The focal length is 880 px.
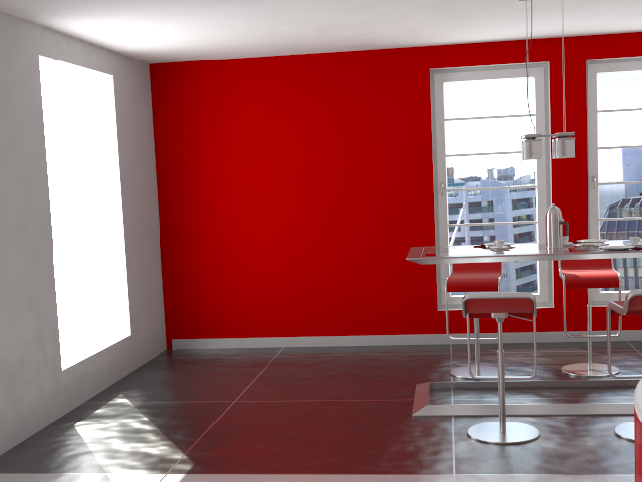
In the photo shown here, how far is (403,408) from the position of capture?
5.70m

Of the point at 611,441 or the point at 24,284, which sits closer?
the point at 611,441

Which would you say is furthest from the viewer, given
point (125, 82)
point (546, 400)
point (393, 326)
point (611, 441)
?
point (393, 326)

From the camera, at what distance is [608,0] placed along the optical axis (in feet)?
19.3

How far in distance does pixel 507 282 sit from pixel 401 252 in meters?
0.98

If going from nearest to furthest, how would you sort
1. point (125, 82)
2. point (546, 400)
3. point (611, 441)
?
point (611, 441), point (546, 400), point (125, 82)

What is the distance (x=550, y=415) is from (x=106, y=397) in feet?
10.3

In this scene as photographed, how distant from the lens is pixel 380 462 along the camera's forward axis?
464 cm

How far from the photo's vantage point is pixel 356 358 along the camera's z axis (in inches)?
288

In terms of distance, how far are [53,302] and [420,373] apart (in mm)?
2741

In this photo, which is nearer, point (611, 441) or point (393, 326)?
point (611, 441)

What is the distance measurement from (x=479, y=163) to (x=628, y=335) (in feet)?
6.44

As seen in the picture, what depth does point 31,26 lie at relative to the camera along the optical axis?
5699 mm

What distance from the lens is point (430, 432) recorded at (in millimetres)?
5131

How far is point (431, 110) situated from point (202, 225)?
2.29 m

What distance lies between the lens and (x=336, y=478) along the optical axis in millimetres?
4428

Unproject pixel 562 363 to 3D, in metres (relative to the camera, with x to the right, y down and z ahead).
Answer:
(1.87, 0.95, 6.79)

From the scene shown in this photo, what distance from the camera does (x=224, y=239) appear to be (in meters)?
7.97

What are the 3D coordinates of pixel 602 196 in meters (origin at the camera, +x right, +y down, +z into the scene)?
(2.44, -0.38, 7.59)

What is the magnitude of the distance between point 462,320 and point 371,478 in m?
3.50

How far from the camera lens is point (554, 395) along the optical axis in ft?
19.2

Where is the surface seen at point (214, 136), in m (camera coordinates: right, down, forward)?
(-0.95, -0.93, 7.90)

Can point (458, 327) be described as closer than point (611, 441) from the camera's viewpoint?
No
